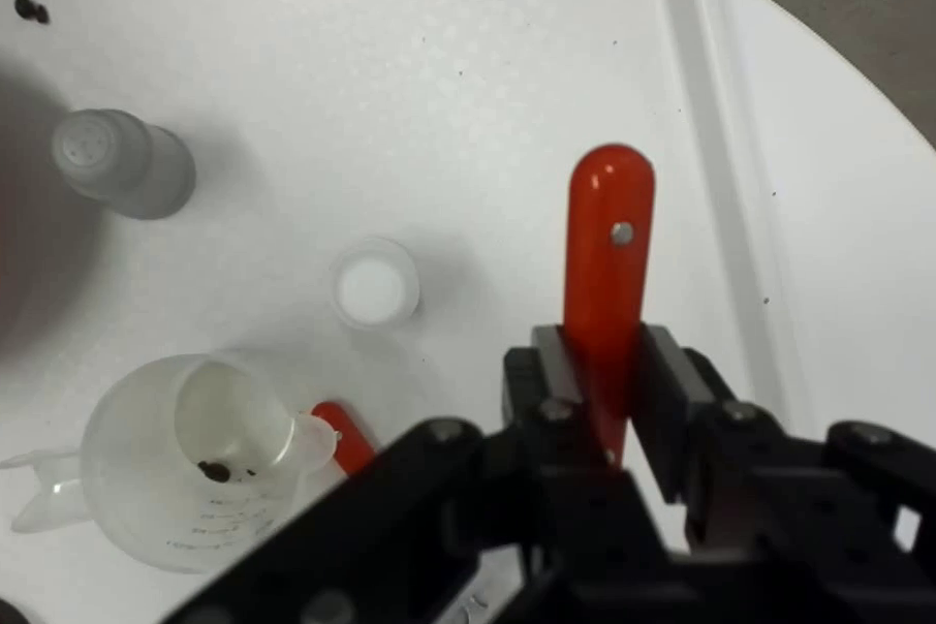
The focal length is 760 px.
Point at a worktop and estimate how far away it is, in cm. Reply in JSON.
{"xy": [881, 338], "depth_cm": 40.3}
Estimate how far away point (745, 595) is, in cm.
9.1
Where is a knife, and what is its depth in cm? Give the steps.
Location: (610, 266)
Endpoints: (564, 298), (641, 304)
Size in the image = √((641 − 564)² + (304 − 298)²) = 77 px
Actual size ≈ 1.7 cm
Distance from the camera = focal length × actual size ÷ size in the image = 760 × 1.7 ÷ 77 = 16.8 cm
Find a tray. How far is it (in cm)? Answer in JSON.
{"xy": [438, 80], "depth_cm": 37.2}
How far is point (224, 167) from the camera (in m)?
0.36
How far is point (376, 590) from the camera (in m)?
0.10
